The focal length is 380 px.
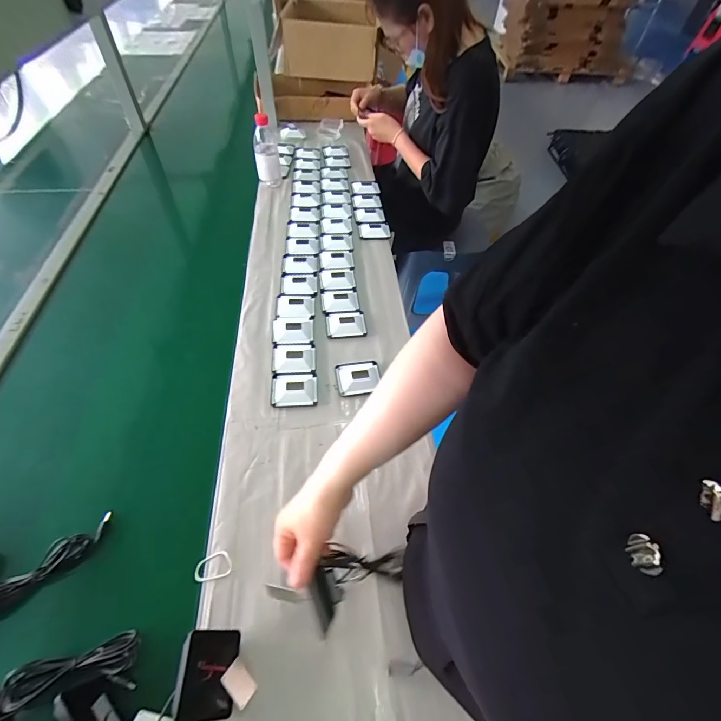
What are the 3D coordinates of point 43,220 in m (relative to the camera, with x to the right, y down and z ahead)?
(-0.976, -0.432, 1.160)

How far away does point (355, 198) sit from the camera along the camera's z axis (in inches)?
42.84

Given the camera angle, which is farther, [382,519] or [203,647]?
[382,519]

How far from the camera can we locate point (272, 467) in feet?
1.904

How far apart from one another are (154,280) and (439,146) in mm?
1261

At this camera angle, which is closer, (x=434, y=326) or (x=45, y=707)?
(x=434, y=326)

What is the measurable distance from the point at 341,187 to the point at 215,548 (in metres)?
0.997

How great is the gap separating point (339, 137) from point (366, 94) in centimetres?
16.4

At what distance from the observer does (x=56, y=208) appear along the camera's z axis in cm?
115.3

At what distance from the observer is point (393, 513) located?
0.570 m

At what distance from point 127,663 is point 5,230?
1.281 m

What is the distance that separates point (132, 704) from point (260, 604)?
6.05 inches

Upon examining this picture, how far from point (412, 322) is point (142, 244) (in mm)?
1108

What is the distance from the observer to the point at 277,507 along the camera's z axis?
21.57 inches

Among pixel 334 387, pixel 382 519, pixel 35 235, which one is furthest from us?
pixel 35 235

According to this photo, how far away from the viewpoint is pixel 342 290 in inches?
33.02

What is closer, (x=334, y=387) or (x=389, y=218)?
(x=334, y=387)

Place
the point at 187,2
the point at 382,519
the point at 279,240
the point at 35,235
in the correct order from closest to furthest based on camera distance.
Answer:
the point at 382,519
the point at 279,240
the point at 35,235
the point at 187,2

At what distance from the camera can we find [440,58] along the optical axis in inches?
40.89

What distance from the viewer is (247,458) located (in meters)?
0.595

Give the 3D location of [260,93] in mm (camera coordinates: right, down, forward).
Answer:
(-349, -929, 1313)

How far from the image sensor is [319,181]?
112.1cm

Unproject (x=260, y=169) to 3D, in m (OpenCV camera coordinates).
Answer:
(-0.281, -0.534, 1.057)
